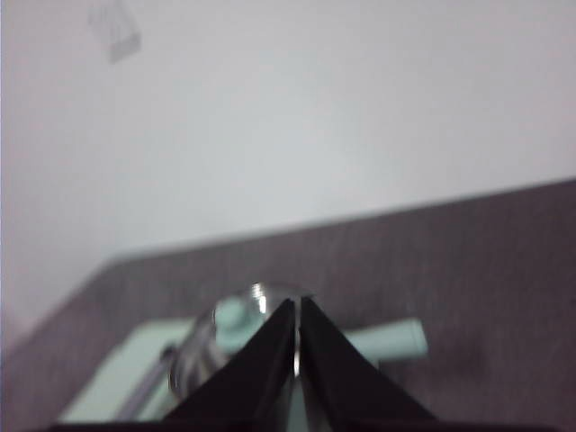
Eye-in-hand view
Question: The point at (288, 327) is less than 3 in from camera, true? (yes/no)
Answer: No.

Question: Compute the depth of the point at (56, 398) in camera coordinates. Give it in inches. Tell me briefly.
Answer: Its depth is about 26.2 in.

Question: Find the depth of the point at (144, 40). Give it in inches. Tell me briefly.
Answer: I'd say 30.1 in.

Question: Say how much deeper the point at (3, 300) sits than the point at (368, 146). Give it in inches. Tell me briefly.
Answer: by 25.2 in

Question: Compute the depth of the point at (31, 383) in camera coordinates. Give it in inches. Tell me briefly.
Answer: Close to 28.5 in.

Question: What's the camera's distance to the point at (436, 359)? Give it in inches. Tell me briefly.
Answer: Approximately 18.5 in.

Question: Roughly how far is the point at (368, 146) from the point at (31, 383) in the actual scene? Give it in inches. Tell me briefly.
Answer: I get 29.2 in.

